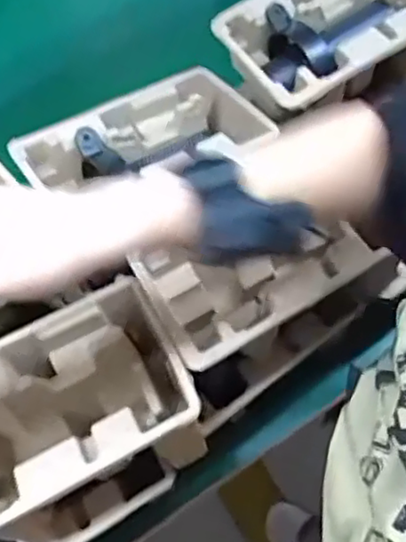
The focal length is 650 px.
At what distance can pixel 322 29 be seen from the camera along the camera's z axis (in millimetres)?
666

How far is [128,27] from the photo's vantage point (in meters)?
1.363

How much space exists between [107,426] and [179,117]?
31.8 centimetres

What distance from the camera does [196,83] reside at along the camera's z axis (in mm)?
670

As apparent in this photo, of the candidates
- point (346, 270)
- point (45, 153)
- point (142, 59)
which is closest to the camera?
point (346, 270)

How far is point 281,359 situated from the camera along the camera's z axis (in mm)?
614

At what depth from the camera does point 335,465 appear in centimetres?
48.9

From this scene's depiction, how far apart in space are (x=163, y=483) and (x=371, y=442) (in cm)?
24.2

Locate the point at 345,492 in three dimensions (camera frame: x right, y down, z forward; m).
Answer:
(0.100, 0.154, 0.457)

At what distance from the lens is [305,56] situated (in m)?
0.642

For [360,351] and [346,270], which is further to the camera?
[360,351]

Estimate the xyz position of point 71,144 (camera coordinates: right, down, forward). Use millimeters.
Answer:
(-126, -123, 630)

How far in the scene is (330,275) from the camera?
52.8cm

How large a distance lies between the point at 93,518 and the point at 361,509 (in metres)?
0.257

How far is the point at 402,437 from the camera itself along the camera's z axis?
33.0 cm

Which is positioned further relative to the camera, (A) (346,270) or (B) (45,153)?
(B) (45,153)

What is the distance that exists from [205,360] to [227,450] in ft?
0.693

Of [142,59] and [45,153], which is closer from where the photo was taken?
[45,153]

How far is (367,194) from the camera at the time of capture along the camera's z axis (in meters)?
0.410

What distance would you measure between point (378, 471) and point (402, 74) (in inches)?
18.09

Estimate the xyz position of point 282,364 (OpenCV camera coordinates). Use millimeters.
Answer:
(77, 88, 615)

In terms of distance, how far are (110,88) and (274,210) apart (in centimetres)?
119.9

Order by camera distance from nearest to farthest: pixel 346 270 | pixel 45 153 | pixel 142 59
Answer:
pixel 346 270, pixel 45 153, pixel 142 59
